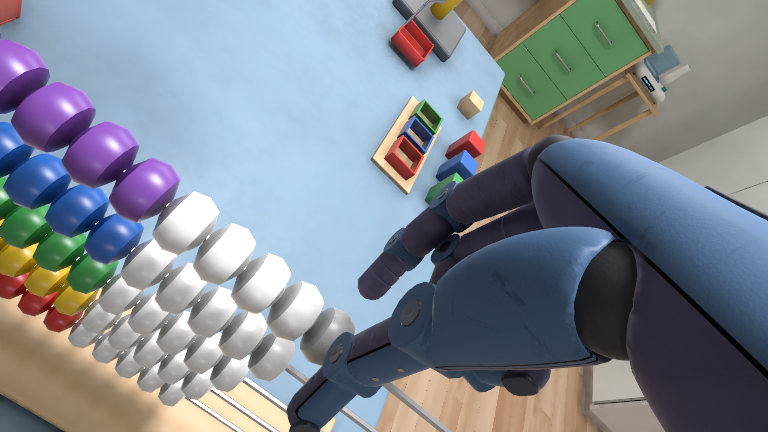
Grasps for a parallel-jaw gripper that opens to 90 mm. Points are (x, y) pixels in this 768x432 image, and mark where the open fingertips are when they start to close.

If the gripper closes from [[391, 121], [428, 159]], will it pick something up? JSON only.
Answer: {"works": true}

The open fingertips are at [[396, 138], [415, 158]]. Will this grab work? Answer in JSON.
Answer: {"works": false, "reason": "too_narrow"}

